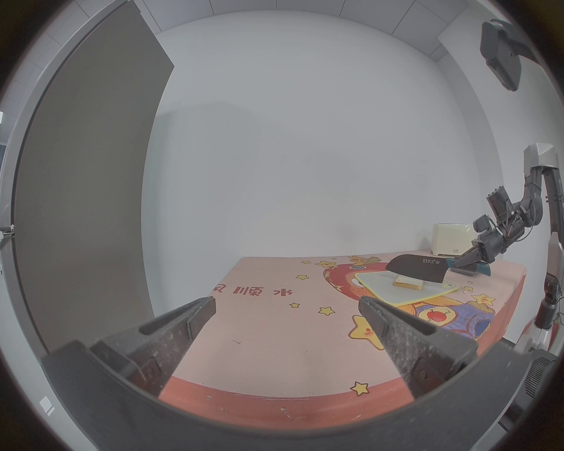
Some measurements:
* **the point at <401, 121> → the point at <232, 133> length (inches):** 39.2
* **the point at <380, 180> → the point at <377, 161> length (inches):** 4.1
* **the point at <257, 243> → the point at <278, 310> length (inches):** 16.6
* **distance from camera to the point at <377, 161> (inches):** 26.8
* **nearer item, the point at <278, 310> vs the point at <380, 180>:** point at <278, 310>
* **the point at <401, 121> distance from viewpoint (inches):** 26.6
